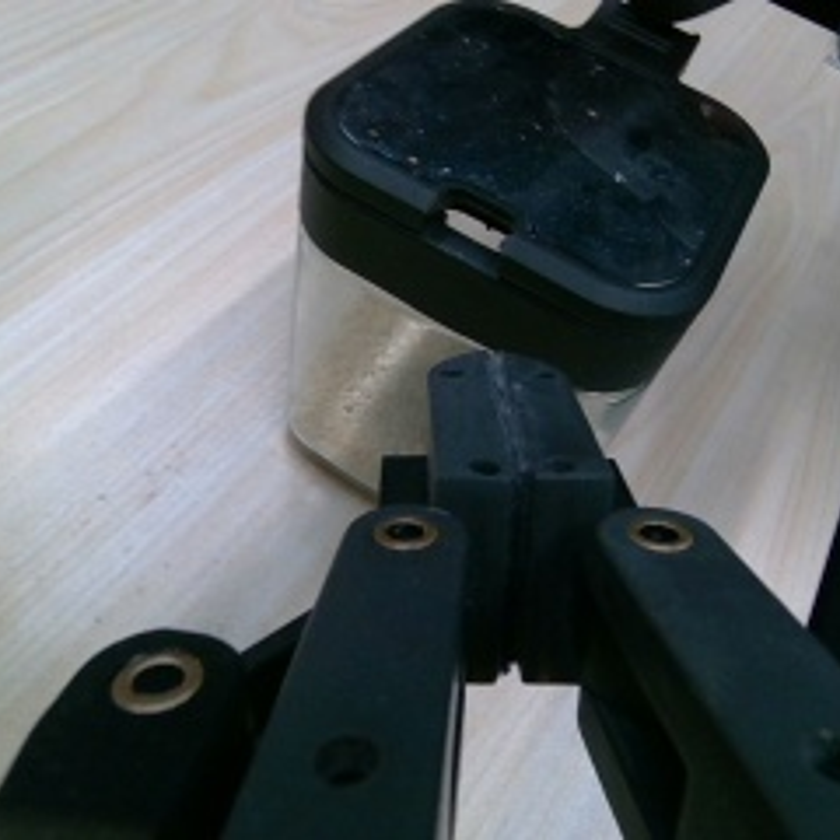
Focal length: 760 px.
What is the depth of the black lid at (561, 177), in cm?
13.1
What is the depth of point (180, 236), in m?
0.222
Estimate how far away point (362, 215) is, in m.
0.121
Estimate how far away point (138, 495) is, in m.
0.173
